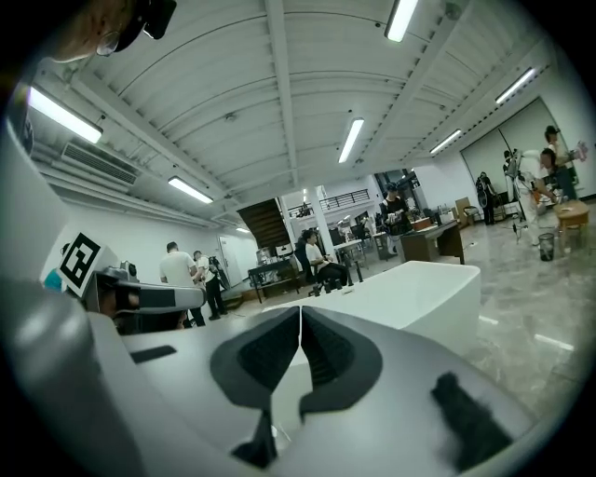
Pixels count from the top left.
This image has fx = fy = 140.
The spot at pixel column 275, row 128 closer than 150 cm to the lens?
No.
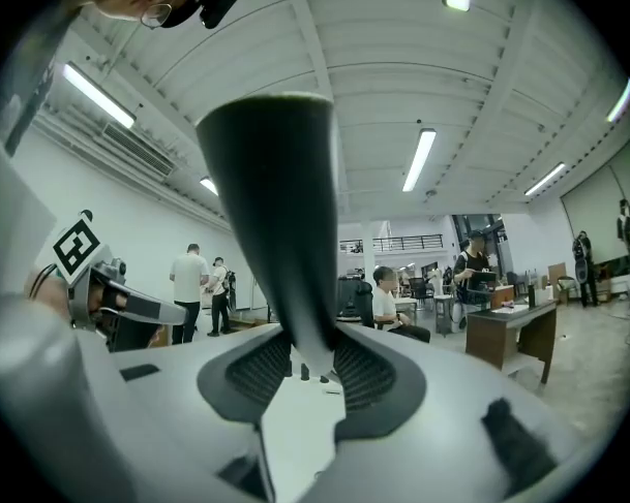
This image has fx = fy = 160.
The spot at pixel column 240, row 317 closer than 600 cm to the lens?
Yes.
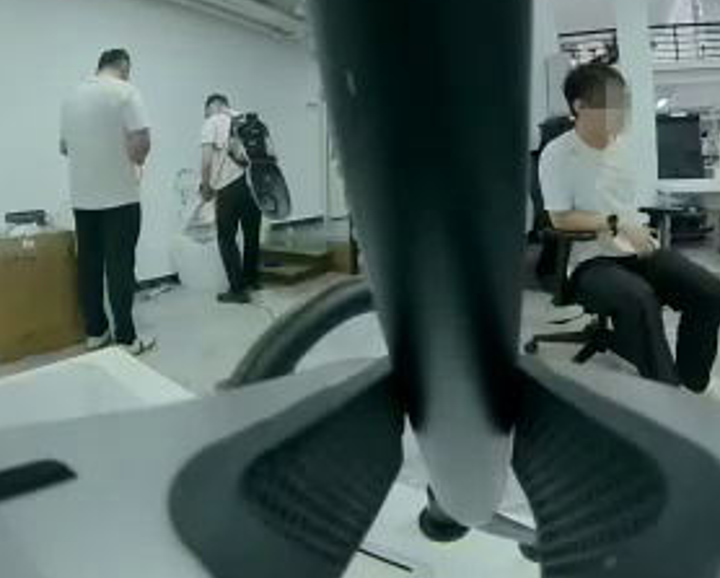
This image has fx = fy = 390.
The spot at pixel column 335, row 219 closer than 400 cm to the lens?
No.
